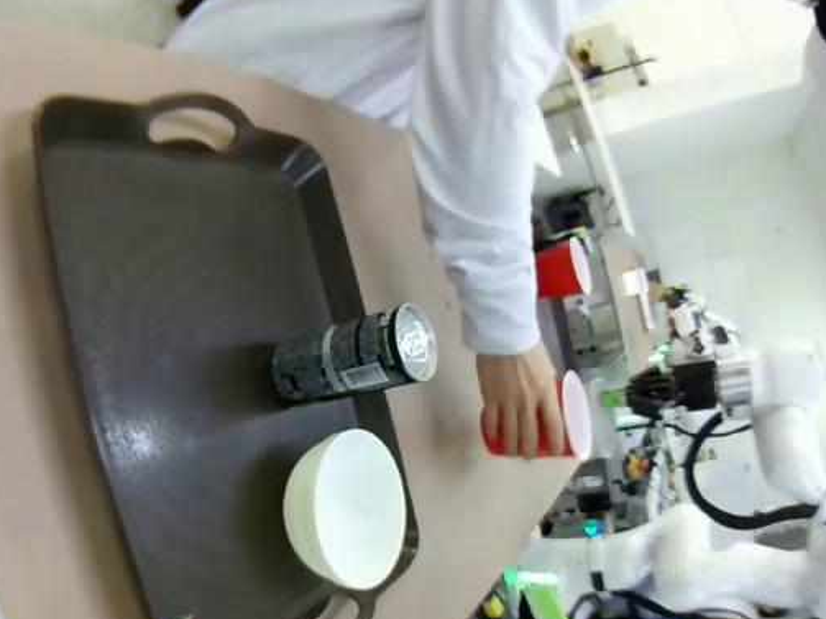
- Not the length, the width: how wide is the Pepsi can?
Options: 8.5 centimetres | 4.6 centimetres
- 4.6 centimetres
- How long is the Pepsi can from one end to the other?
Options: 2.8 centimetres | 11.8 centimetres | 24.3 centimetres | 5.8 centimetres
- 11.8 centimetres
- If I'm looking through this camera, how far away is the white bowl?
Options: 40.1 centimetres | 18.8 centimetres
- 40.1 centimetres
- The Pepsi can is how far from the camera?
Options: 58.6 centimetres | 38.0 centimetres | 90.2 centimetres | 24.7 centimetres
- 38.0 centimetres
